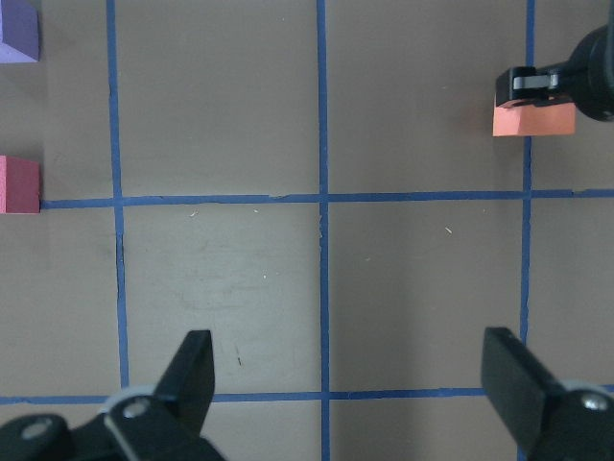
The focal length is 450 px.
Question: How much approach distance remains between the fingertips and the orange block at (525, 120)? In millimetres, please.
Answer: 320 millimetres

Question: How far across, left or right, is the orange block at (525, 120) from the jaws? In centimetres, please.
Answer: right by 19.3 centimetres

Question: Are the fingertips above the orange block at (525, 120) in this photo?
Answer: no

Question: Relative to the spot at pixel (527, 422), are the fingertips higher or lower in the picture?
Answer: higher

